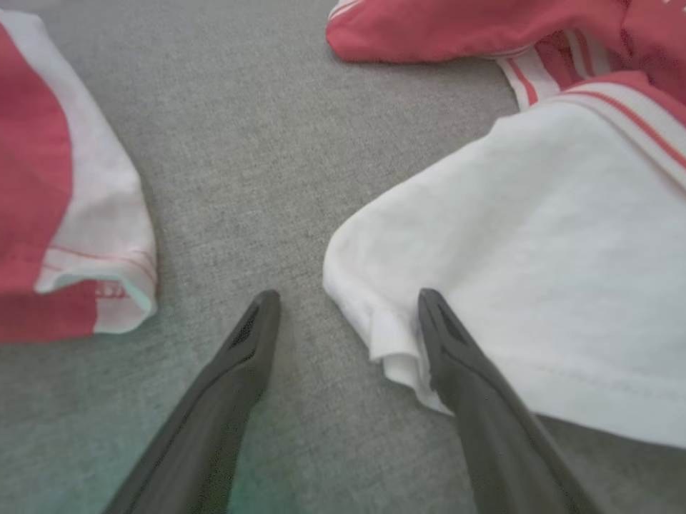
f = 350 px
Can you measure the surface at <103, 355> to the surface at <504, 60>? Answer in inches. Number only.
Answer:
8.0
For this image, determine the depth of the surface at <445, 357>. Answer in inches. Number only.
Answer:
3.1
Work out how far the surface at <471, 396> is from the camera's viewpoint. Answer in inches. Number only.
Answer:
2.7
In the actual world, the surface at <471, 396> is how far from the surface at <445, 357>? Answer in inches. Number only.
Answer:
0.4
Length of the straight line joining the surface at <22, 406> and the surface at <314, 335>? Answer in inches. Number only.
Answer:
2.9
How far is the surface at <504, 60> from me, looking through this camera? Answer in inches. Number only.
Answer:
6.7
